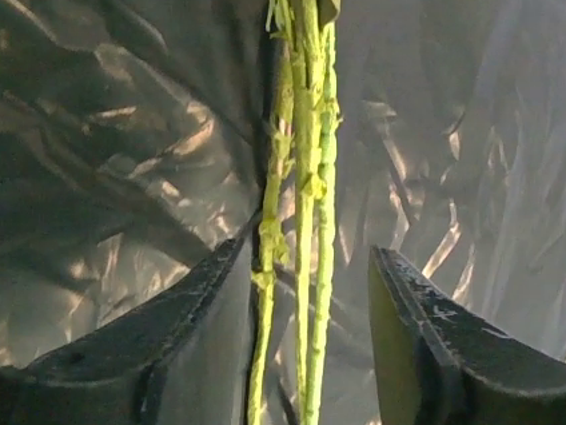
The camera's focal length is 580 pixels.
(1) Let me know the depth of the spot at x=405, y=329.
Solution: 91 mm
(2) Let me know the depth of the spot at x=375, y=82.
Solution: 208 mm
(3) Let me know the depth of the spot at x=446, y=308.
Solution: 99 mm
